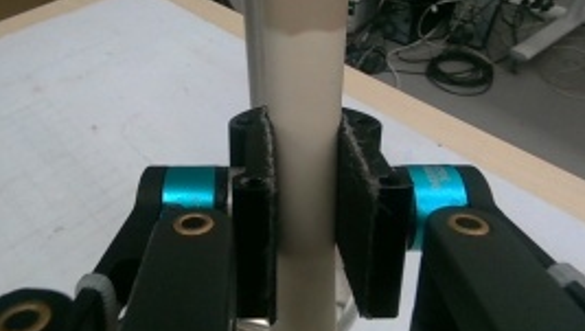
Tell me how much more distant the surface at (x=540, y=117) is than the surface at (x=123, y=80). 95.4 cm
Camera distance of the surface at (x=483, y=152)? 50.6 cm
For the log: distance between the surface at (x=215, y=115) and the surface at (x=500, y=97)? 133.7 cm
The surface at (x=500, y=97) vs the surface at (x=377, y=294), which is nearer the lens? The surface at (x=377, y=294)
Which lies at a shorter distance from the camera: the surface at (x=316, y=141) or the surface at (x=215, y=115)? The surface at (x=316, y=141)
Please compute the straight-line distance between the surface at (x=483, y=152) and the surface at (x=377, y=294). 46.1 cm
